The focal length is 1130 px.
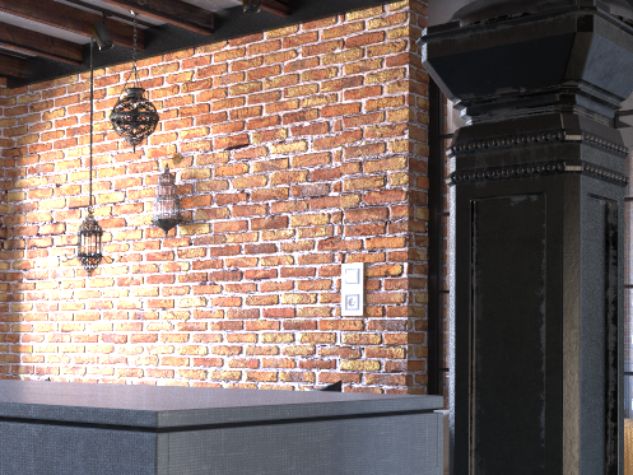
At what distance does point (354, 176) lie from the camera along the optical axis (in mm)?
5645

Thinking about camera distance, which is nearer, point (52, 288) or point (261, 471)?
point (261, 471)

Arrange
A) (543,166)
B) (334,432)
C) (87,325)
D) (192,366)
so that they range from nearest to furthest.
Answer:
(543,166), (334,432), (192,366), (87,325)

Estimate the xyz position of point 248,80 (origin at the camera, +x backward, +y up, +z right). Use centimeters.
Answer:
(-608, 83, -36)

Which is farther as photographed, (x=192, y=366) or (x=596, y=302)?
(x=192, y=366)

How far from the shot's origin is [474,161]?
129 cm

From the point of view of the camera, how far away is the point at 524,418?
1.24m

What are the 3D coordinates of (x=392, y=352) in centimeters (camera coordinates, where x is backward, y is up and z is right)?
(-543, -55, 36)

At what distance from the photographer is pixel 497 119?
1294 mm

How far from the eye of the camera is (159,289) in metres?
6.34

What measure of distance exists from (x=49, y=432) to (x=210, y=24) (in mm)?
5116

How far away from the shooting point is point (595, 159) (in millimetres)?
1268

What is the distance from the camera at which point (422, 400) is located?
5.25ft

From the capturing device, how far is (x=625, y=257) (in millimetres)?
5048

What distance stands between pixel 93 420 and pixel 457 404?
406mm

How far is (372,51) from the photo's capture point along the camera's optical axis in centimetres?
565

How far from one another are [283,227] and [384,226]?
60 cm

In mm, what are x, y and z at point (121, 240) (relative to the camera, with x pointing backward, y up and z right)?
(-6539, -12, -1136)

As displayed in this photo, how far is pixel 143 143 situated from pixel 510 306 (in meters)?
5.41

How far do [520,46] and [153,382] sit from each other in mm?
5280

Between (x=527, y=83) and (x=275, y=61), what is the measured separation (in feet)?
15.8

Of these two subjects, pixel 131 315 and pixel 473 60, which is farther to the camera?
pixel 131 315

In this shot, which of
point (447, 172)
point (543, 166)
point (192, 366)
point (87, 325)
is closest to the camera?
point (543, 166)
